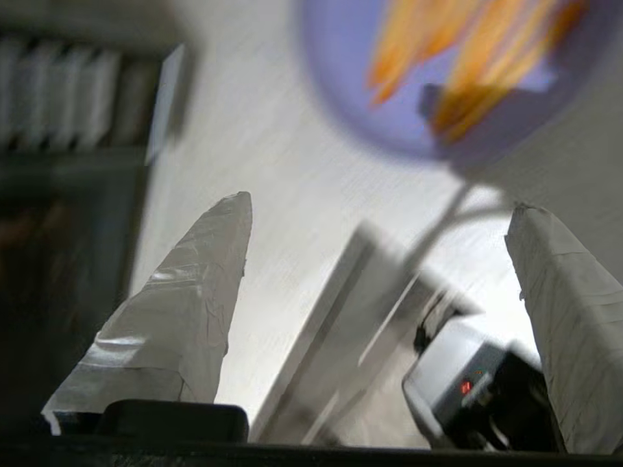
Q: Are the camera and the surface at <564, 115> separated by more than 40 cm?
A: nope
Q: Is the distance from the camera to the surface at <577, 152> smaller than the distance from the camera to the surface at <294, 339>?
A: yep
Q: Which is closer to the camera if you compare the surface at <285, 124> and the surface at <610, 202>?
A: the surface at <610, 202>
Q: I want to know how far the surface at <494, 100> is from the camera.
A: 25.1 cm
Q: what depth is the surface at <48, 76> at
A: 29.1 cm
